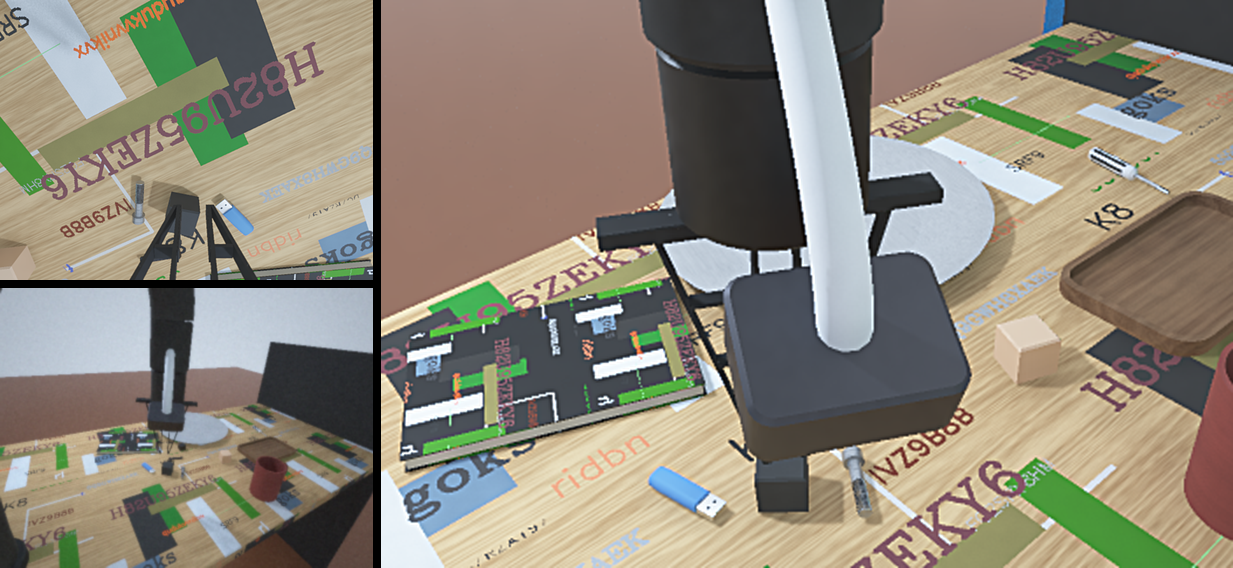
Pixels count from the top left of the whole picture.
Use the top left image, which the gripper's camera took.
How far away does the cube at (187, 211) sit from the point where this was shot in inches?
about 9.2 in
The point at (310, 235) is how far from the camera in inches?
about 10.9 in
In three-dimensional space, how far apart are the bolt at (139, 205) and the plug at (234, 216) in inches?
about 3.7 in
